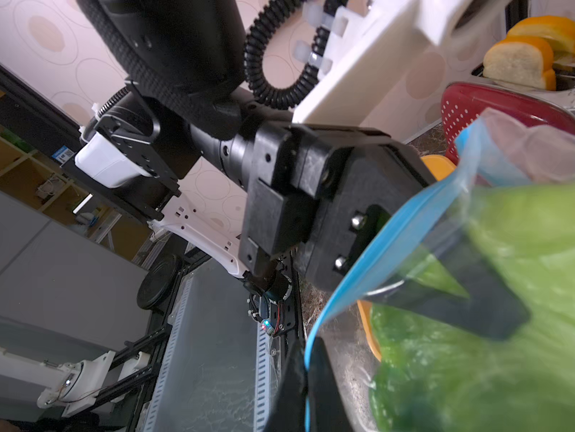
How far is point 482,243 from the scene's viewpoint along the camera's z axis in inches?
2.90

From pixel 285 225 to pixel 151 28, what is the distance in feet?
0.307

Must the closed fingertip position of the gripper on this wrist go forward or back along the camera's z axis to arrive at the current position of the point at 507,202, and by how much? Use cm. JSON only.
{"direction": "back", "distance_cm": 2.2}

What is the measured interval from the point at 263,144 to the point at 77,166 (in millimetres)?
323

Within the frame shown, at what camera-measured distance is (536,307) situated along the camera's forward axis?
2.63 inches

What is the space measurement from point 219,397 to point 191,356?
0.590ft

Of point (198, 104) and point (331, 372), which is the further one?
point (198, 104)

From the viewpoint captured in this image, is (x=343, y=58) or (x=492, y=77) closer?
(x=343, y=58)

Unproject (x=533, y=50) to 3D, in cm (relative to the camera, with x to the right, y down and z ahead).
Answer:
(31.9, -20.0, 28.5)

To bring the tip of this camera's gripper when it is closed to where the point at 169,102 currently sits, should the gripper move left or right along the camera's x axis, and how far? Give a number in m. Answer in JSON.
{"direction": "left", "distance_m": 0.071}

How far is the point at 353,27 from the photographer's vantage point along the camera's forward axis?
9.2cm

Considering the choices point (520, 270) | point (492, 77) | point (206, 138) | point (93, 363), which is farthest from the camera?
point (93, 363)

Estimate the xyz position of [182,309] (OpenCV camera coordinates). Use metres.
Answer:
(-0.362, 0.304, 0.877)

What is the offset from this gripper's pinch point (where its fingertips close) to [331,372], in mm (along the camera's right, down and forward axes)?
(5, -5, -21)

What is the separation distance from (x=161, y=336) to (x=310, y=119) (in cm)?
94.2

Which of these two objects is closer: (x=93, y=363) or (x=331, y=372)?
(x=331, y=372)

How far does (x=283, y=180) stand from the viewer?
0.097 metres

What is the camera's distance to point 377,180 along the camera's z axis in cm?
8.8

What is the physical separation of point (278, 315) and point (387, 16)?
22.23 inches

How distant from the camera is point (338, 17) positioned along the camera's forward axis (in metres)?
0.098

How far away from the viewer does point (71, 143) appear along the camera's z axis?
2.235ft

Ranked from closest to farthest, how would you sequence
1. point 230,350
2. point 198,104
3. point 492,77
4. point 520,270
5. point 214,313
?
point 520,270 < point 198,104 < point 492,77 < point 230,350 < point 214,313

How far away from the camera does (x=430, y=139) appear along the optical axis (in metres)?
0.614

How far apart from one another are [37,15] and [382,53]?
29.79 inches

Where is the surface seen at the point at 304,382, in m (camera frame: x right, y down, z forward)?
(0.005, 0.045, 0.071)

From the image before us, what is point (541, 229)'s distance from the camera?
6.5 cm

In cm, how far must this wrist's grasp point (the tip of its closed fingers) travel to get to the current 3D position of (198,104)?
12.3
